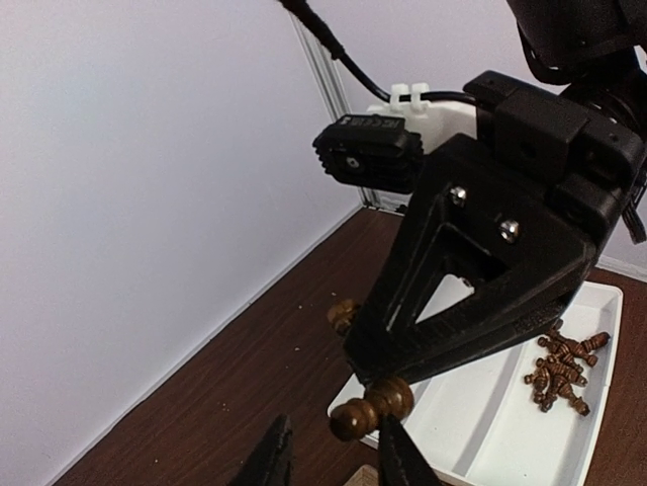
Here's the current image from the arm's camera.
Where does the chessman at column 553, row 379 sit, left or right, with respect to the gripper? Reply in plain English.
Right!
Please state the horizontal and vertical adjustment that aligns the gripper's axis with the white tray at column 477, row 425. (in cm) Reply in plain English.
You'd go 15.0 centimeters to the right and 20.3 centimeters down.
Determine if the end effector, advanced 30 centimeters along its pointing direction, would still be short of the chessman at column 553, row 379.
nope
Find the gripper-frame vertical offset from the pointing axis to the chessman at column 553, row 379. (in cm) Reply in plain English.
For the arm to point straight at the chessman at column 553, row 379, its up/down shift in the gripper frame is 16.0 centimeters down.
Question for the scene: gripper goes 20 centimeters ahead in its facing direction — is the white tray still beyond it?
nope
